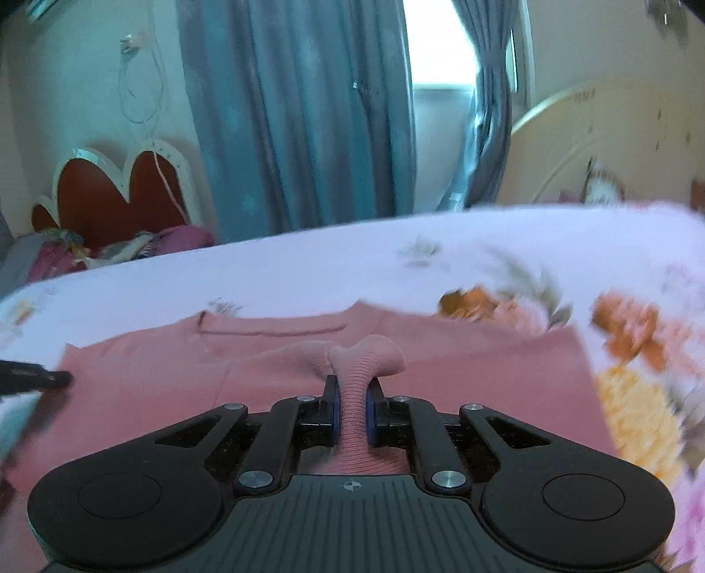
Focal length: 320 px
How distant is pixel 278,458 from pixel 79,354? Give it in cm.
38.8 cm.
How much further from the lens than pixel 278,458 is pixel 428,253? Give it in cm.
30.5 cm.
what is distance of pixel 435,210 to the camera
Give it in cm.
127.9 cm.
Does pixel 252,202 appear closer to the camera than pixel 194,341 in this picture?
No.
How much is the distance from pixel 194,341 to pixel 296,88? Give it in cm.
110.1 cm.
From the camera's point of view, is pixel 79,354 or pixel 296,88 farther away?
Pixel 296,88.
